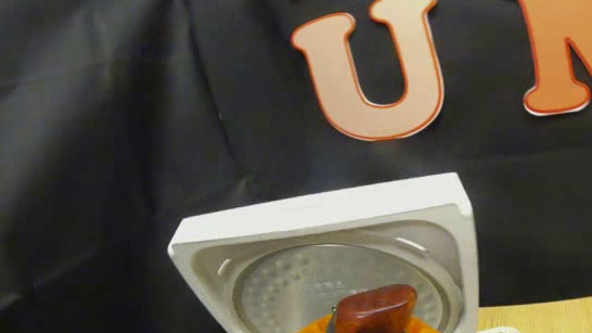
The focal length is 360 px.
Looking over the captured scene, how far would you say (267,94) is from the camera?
813mm

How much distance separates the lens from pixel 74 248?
1.635ft

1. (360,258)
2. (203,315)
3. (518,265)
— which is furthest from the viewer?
(203,315)

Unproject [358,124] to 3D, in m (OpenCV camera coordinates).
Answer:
(0.127, -0.099, 0.708)

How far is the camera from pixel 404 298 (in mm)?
110

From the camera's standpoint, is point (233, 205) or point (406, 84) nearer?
point (406, 84)

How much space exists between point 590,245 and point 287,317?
609 mm

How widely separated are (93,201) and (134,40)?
0.40m

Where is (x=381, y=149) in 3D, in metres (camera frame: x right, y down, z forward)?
(0.172, -0.040, 0.694)

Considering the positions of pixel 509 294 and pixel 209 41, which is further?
pixel 209 41

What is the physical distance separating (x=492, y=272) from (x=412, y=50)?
21.37 inches

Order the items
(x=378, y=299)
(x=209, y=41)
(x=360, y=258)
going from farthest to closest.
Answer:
(x=209, y=41), (x=360, y=258), (x=378, y=299)

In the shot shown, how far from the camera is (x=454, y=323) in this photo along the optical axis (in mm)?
232

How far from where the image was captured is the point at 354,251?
0.723 ft

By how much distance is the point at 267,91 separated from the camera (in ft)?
2.66

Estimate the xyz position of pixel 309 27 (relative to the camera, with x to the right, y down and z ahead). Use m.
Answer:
(0.019, -0.340, 0.706)

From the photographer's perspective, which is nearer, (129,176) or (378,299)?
(378,299)

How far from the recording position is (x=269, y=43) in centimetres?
77.8

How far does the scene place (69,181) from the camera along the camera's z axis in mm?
517

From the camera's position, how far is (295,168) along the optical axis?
840 mm

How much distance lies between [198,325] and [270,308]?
0.53 metres

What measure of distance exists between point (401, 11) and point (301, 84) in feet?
0.94

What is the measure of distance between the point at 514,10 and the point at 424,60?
8.06 inches
